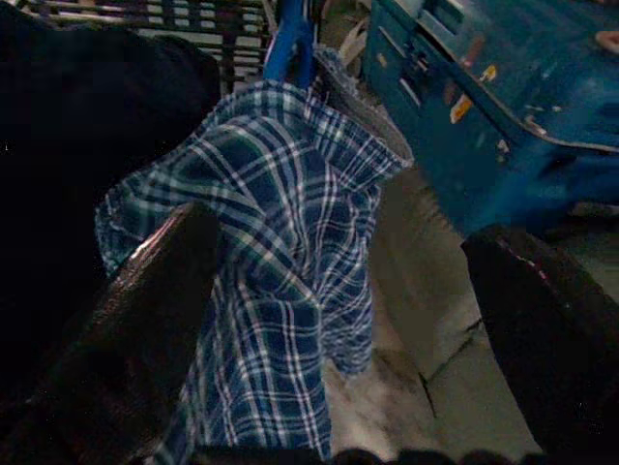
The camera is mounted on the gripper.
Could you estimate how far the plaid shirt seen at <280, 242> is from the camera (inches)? 4.5 in
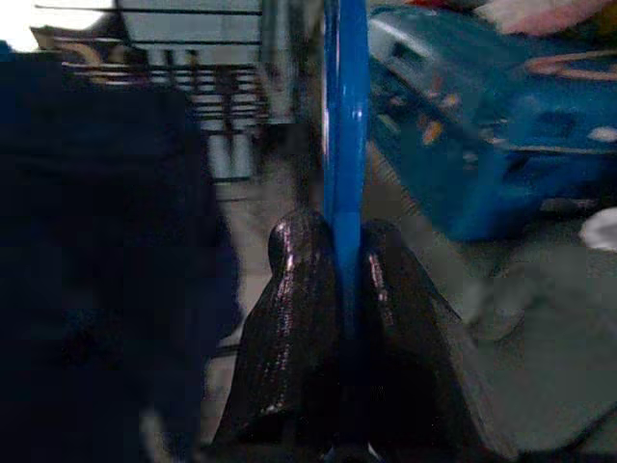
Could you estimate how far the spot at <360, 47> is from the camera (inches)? 3.0 in
